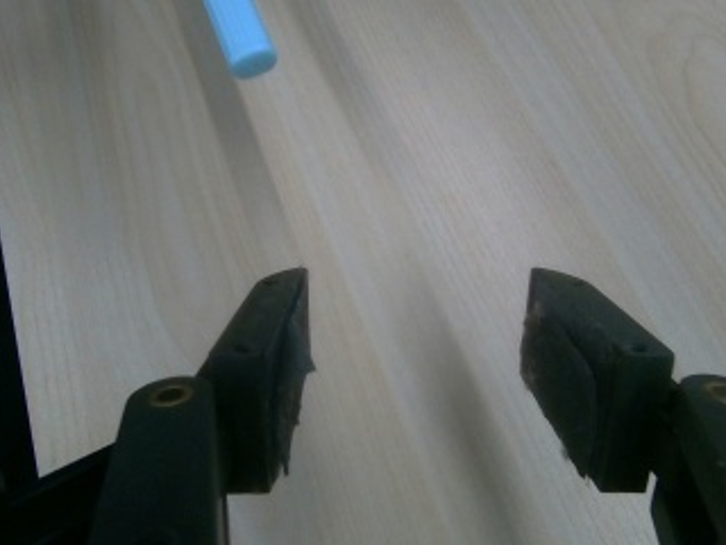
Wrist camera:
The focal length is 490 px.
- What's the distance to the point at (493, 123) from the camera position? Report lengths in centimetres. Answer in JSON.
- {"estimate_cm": 17.1}
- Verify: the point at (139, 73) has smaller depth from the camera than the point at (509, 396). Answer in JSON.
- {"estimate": false}
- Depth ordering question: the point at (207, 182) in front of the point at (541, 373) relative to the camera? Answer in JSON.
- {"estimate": false}
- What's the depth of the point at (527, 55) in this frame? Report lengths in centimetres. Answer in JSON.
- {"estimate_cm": 17.7}
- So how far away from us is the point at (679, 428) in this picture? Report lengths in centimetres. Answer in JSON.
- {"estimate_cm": 6.4}
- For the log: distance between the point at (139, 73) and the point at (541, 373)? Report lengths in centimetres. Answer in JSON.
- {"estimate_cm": 18.7}
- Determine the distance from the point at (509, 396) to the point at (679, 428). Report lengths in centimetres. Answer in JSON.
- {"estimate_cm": 8.2}
